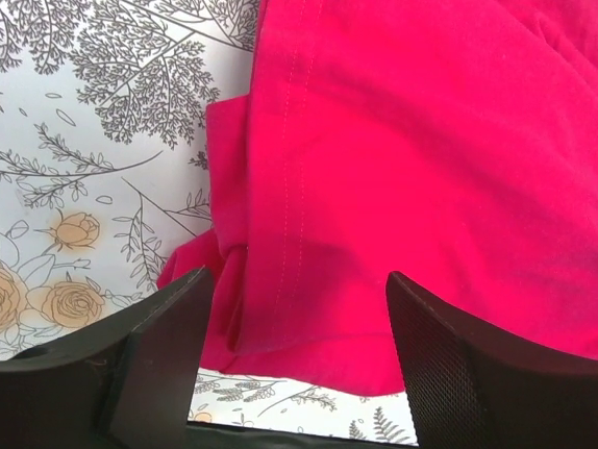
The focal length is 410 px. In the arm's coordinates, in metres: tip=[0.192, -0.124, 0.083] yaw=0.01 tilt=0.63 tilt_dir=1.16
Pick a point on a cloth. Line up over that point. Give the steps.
Cloth: at (422, 154)
Going straight down, the gripper lands at: (283, 262)
Error right in the image: about 0.066 m
Error up in the image: about 0.039 m
Image right, in the arm's axes = (cos(yaw), sin(yaw)) = (cos(0.01), sin(0.01)) = (1.000, 0.010)
Image up, in the arm's axes = (-sin(yaw), cos(yaw)) = (-0.010, 1.000)
Move = error right * image right + error up * image up = 0.066 * (1.000, 0.010) + 0.039 * (-0.010, 1.000) = (0.066, 0.040) m
Target = tip + move = (0.192, -0.124) + (0.066, 0.040) = (0.258, -0.084) m
Length of the move = sqrt(0.066^2 + 0.040^2) = 0.077 m
Already lined up (within 0.02 m)? 0.077 >= 0.02, so no
